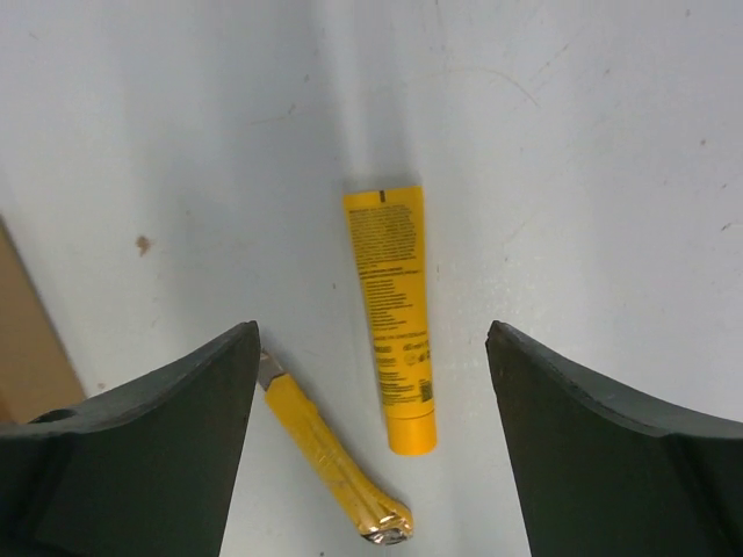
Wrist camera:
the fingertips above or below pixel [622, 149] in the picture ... below
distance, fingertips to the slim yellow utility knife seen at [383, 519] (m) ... 0.18
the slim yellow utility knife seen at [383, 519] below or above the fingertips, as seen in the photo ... below
